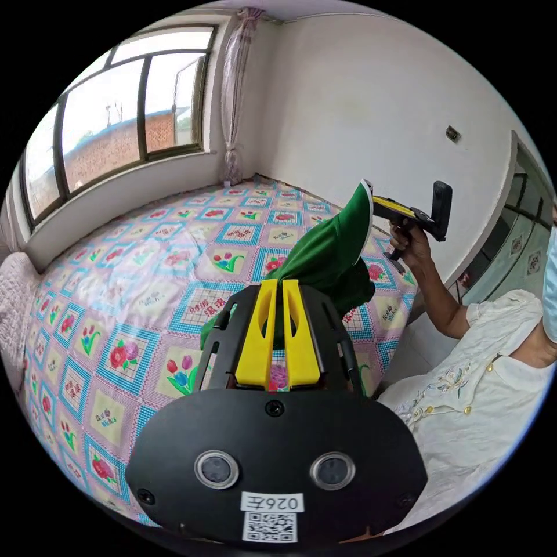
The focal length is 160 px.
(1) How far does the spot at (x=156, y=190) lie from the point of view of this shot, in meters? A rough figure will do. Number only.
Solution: 1.18
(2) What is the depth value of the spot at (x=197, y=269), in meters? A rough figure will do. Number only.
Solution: 0.72
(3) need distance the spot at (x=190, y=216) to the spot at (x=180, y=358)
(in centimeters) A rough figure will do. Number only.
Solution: 103
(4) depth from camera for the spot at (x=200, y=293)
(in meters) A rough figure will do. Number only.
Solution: 0.63
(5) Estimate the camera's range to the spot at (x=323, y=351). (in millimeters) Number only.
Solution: 73
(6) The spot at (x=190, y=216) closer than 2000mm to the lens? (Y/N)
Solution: Y
